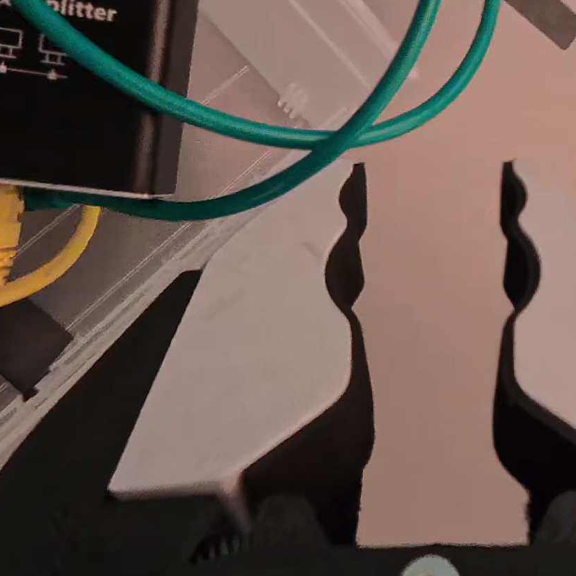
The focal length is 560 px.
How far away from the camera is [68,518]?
72mm

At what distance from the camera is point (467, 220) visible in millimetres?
279

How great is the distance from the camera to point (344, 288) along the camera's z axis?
10.4 centimetres

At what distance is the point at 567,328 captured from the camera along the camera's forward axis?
7.7 centimetres

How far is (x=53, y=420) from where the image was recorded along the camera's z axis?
0.272 feet

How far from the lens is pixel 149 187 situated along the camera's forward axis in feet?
0.524

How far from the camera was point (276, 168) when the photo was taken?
266 mm

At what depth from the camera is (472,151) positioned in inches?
10.86

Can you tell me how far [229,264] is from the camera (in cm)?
10.2
